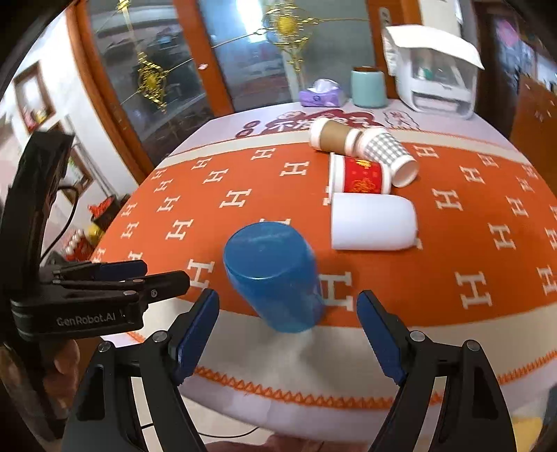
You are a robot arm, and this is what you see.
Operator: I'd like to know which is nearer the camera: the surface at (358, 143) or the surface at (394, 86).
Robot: the surface at (358, 143)
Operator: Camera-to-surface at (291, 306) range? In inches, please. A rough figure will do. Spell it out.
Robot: six inches
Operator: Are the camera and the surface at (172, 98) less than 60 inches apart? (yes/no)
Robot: yes
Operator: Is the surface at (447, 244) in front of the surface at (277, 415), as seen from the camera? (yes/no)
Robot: no
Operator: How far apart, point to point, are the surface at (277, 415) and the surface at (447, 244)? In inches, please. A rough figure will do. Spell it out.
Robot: eleven inches
